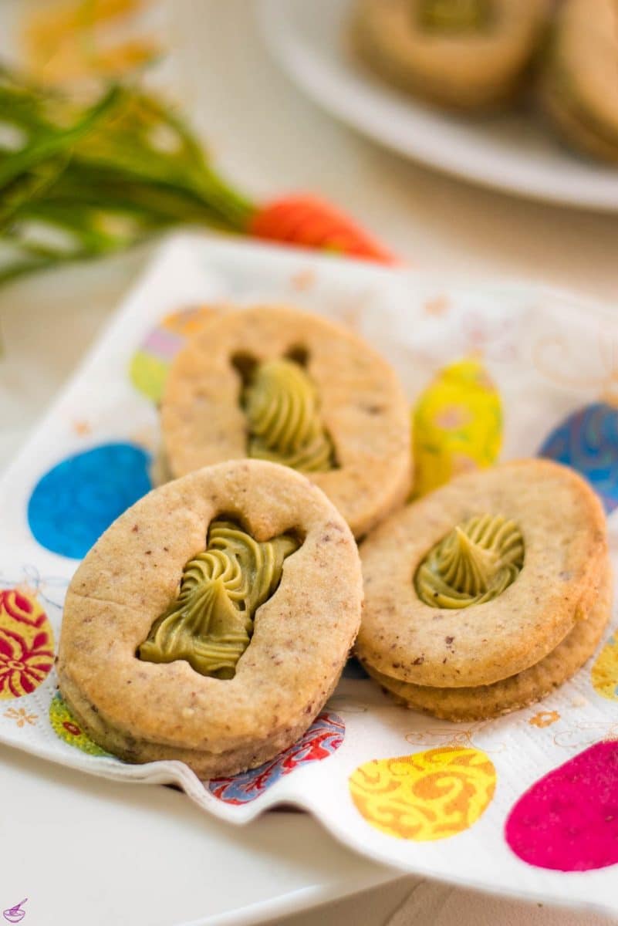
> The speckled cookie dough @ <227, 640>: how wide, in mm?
Roughly 49 mm
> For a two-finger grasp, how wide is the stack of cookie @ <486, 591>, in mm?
Roughly 53 mm
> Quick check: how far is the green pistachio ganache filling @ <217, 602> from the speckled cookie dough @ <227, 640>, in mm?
Roughly 7 mm
